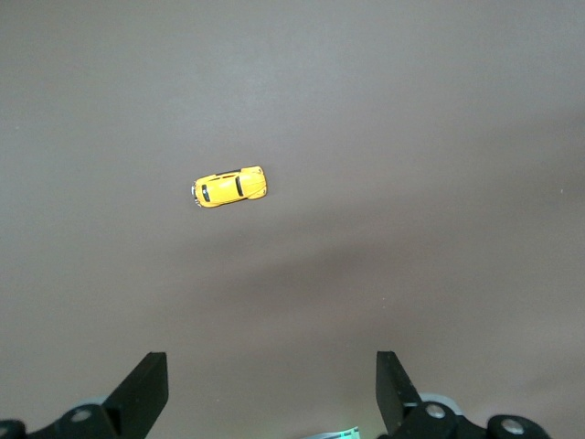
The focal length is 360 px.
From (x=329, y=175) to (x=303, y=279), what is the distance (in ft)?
0.568

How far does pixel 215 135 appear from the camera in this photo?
52.4 centimetres

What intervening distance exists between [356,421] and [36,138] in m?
0.704

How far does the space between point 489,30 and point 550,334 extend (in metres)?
0.519

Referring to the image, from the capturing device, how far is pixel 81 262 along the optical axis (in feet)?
1.827

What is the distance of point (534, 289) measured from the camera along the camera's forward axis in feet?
1.975

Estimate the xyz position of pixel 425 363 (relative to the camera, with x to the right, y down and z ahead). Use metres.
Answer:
(0.231, 0.248, 0.624)

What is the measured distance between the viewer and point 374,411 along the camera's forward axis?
2.105 ft

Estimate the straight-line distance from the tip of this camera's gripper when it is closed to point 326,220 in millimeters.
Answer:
405

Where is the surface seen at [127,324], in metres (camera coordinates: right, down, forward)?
(-0.278, 0.167, 0.583)

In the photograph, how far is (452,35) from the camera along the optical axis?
0.507 meters

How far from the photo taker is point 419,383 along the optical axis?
63.3cm

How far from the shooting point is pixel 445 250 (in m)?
0.579

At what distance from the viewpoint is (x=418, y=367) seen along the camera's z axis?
625mm

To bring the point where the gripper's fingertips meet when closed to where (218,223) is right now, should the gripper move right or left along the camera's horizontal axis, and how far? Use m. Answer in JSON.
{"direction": "left", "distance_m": 0.110}

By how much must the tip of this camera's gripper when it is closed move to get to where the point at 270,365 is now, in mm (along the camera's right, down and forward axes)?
(-33, 183, 447)

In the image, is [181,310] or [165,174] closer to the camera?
[165,174]

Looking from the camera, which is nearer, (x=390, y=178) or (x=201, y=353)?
(x=390, y=178)

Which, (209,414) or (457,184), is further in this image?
(209,414)

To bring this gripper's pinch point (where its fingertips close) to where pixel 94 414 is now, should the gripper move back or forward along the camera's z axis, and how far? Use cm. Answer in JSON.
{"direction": "back", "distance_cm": 6.1}

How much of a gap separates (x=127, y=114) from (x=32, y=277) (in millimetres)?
303

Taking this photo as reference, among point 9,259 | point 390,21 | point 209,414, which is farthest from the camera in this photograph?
point 209,414

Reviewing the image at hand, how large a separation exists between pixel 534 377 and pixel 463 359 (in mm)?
142

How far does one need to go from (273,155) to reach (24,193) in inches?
14.98

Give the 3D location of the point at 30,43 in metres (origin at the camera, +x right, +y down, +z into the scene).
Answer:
(-0.364, -0.248, 0.485)

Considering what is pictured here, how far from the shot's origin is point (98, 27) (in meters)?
0.484

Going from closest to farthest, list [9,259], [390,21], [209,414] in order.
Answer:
[390,21] → [9,259] → [209,414]
